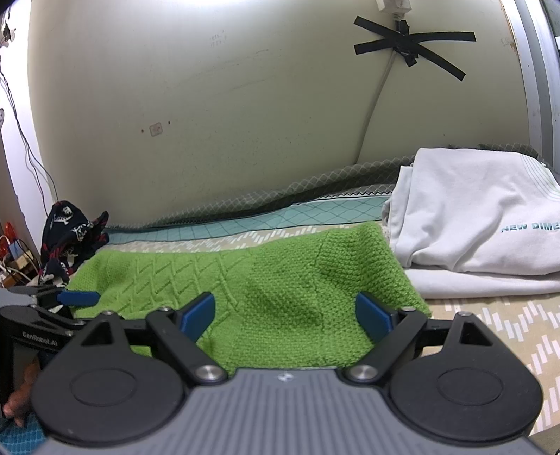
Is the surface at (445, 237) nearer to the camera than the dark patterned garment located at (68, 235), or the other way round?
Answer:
surface at (445, 237)
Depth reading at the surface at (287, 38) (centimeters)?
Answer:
30.3
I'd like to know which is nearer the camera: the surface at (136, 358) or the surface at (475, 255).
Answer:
surface at (136, 358)
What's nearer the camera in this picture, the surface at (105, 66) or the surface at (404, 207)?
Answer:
surface at (404, 207)
